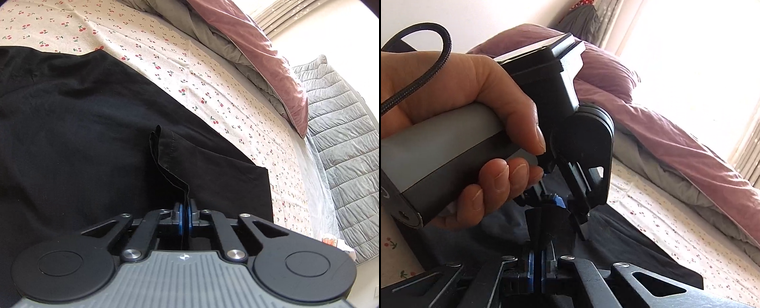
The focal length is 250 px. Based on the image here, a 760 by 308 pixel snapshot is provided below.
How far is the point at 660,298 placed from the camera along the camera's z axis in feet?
0.20

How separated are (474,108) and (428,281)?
9.2cm

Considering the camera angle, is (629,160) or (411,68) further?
(629,160)

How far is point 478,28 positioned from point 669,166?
1589mm

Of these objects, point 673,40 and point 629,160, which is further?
point 673,40

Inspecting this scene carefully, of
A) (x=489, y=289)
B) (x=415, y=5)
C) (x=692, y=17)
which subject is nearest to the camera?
(x=489, y=289)

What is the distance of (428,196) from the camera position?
97 millimetres

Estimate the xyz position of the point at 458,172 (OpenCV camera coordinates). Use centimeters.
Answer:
(-5.4, 0.8, 11.3)

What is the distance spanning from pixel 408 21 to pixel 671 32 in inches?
91.22

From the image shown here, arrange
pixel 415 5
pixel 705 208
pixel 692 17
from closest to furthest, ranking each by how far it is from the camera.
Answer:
pixel 705 208, pixel 415 5, pixel 692 17

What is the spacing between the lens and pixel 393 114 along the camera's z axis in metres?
0.10

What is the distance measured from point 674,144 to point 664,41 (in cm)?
205.6

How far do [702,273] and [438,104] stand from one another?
0.46 metres

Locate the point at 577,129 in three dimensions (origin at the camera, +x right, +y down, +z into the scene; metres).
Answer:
(0.004, -0.015, 0.157)

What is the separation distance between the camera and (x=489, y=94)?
0.13 m

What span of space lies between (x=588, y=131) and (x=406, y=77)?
10.9cm

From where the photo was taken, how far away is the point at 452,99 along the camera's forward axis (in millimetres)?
118

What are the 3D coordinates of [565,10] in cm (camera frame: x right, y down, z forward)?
(-1.2, -141.5, 218.6)

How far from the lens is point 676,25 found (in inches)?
86.56

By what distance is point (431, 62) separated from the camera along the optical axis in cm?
10.8

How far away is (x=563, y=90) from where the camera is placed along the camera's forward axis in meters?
0.14

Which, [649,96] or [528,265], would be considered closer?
[528,265]

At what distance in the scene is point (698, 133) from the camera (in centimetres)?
226.3
